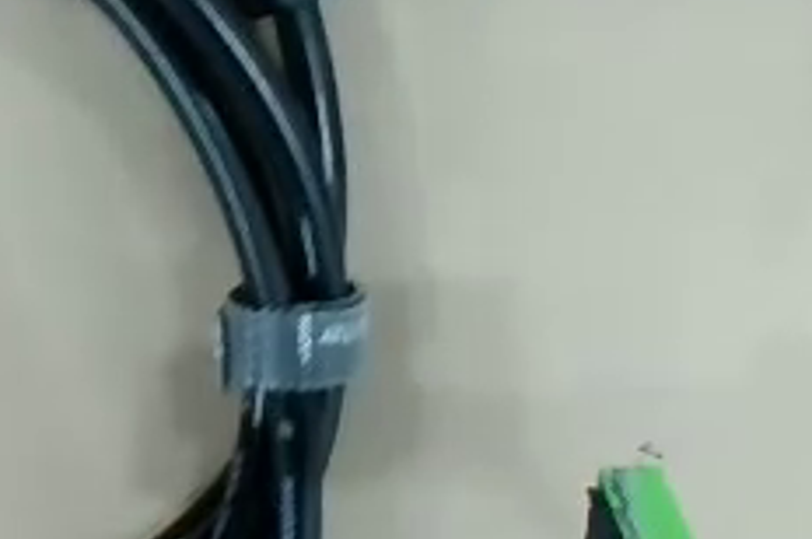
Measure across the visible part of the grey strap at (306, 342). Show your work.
Physical size: about 1.9 cm
Edges: (218, 348), (364, 339)
Size in the image = sqrt((364 - 218)^2 + (348 - 339)^2) = 146 px
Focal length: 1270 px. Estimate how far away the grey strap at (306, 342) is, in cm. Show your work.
Depth = focal length * physical size / size in the image = 1270 * 1.9 / 146 = 16.5 cm
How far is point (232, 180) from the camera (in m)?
0.162
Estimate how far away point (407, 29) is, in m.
0.177
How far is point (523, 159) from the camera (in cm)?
17.9
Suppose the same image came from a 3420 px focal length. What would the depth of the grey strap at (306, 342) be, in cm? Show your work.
Depth = focal length * physical size / size in the image = 3420 * 1.9 / 146 = 44.5 cm
